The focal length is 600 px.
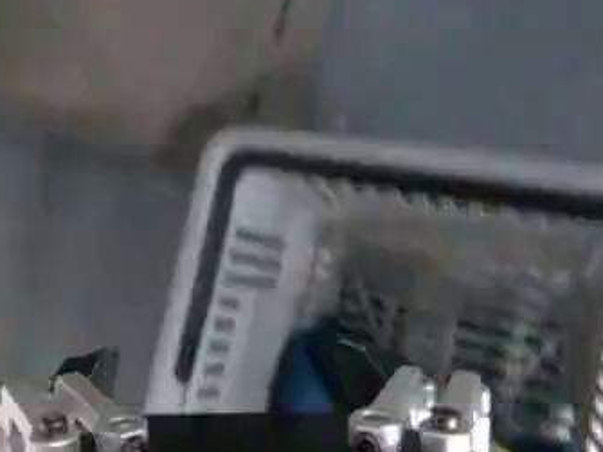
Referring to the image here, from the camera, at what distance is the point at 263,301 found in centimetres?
39.9

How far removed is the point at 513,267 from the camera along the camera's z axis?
441mm

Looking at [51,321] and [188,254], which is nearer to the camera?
[188,254]

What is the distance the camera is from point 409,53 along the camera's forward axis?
0.525 meters

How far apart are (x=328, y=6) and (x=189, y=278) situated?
326 mm

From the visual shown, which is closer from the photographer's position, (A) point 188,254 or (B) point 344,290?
(A) point 188,254

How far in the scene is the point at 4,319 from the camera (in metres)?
0.608

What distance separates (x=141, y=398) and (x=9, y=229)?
246 millimetres

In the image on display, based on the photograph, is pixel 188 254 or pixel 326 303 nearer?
pixel 188 254

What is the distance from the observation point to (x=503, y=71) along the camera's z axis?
0.501 m

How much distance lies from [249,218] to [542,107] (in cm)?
26.3

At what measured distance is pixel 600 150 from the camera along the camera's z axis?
0.471m

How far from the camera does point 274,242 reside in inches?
15.56

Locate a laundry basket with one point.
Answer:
[479,182]

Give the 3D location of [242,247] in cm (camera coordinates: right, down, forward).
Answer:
(-3.8, 1.3, 36.4)

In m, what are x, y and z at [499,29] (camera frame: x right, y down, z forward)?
(0.156, -0.158, 0.505)

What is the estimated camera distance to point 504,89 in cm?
49.8

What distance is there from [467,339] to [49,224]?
1.381 feet
